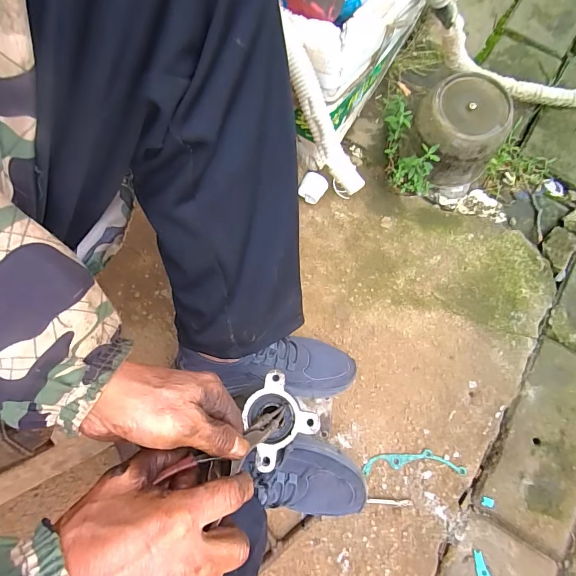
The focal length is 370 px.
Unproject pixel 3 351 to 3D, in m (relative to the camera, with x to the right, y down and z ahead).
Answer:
(-0.160, 0.035, 0.210)

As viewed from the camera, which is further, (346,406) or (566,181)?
(566,181)

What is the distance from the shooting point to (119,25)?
208 mm

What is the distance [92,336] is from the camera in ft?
0.77

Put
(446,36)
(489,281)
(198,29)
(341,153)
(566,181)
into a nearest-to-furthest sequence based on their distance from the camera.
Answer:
(198,29) → (341,153) → (446,36) → (489,281) → (566,181)

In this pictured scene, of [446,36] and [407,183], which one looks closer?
[446,36]

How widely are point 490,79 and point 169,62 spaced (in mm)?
592

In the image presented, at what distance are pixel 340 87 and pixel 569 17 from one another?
674mm

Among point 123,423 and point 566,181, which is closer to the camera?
point 123,423

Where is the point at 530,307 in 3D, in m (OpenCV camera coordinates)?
(0.409, 0.033, 0.628)

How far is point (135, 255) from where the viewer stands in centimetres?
66.8

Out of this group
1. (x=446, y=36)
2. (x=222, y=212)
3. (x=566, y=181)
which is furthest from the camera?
(x=566, y=181)

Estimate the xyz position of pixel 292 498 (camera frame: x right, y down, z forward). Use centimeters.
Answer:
(0.5, 26.5, 47.0)

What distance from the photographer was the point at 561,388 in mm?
601

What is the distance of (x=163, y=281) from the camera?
0.65 meters

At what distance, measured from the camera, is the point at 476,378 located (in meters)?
0.60

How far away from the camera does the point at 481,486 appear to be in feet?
1.86

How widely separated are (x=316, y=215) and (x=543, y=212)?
1.387ft

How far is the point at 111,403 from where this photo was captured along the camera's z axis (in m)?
0.24

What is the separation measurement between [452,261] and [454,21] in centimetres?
35.3

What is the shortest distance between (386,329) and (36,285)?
20.43 inches

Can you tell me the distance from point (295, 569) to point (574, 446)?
0.46 metres

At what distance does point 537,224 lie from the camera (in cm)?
68.6
